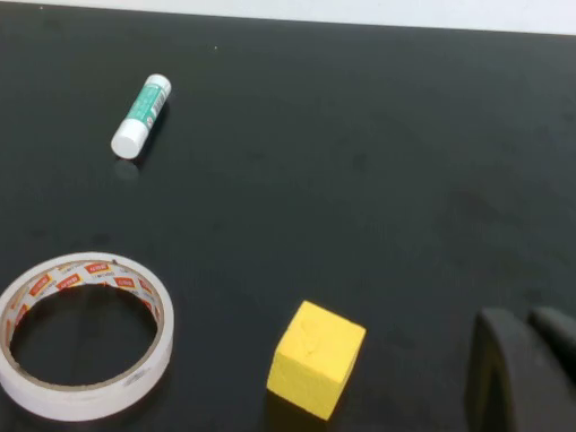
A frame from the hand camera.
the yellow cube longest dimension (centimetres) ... 5.0
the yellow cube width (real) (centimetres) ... 3.6
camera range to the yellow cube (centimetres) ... 32.6
